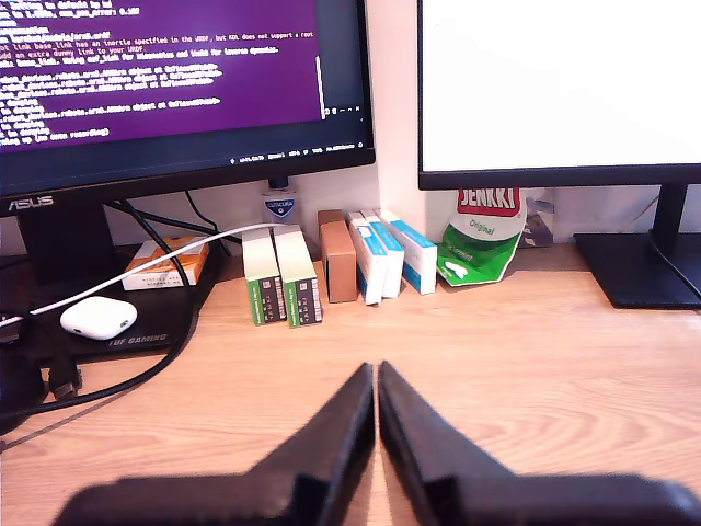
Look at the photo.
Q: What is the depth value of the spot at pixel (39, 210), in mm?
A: approximately 436 mm
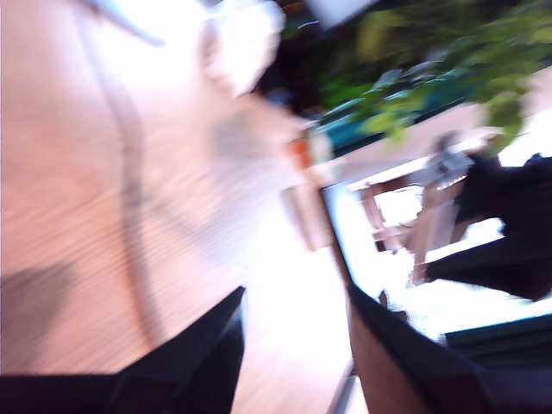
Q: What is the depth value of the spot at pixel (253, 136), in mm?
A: approximately 577 mm
